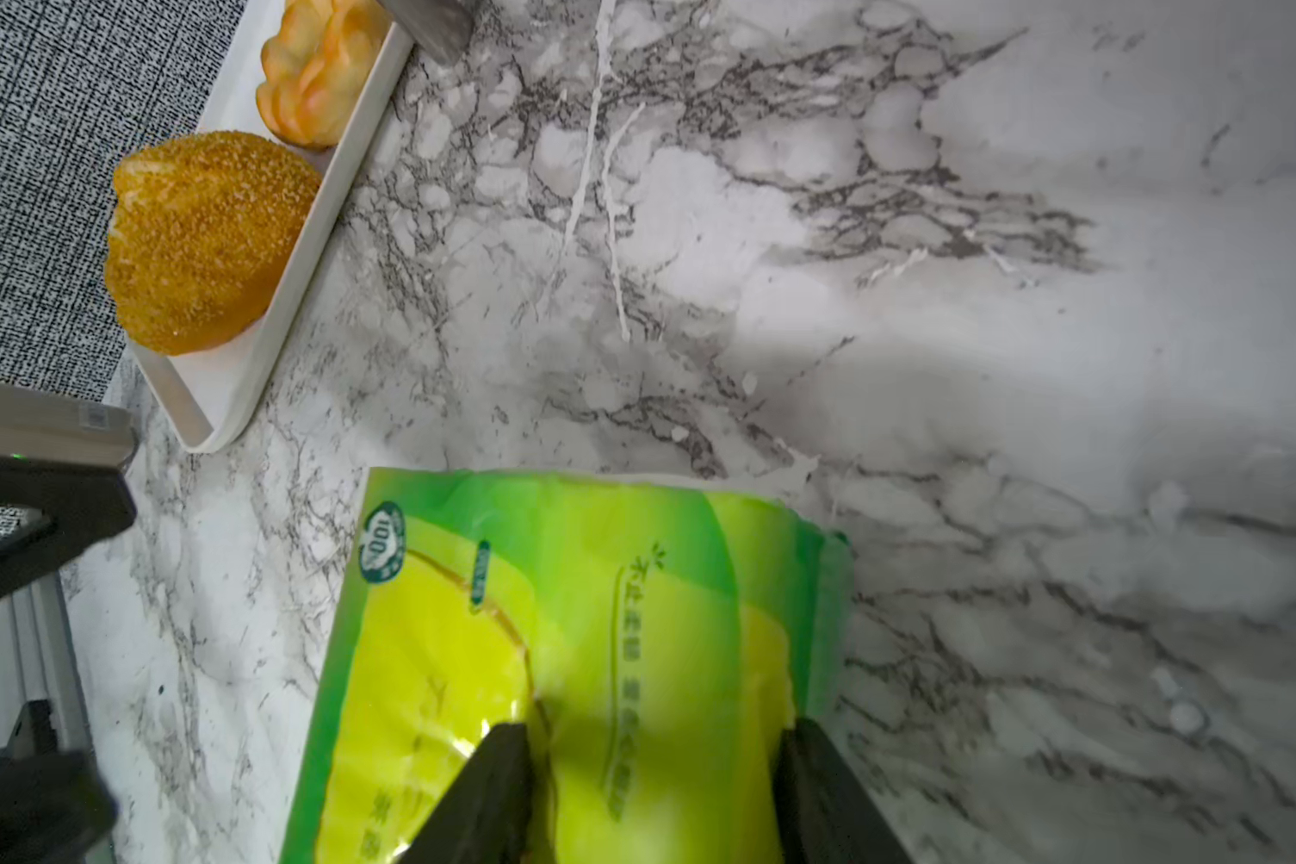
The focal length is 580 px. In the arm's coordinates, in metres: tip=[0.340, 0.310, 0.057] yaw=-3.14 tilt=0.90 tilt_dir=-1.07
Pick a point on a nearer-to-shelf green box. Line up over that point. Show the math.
Nearer-to-shelf green box: pixel (563, 629)
Where the gripper would land: (657, 761)
Error right in the image: about -0.006 m
Error up in the image: about 0.020 m
Image right, in the arm's axes = (cos(yaw), sin(yaw)) = (cos(-3.14), sin(-3.14)) = (-1.000, -0.002)
Image up, in the arm's axes = (-sin(yaw), cos(yaw)) = (0.002, -1.000)
Move = error right * image right + error up * image up = -0.006 * (-1.000, -0.002) + 0.020 * (0.002, -1.000) = (0.006, -0.020) m
Target = tip + move = (0.340, 0.310) + (0.006, -0.020) = (0.346, 0.290) m
Distance to move = sqrt(0.006^2 + (-0.020)^2) = 0.021 m
Lined up before moving (within 0.02 m)? 0.021 >= 0.02, so no
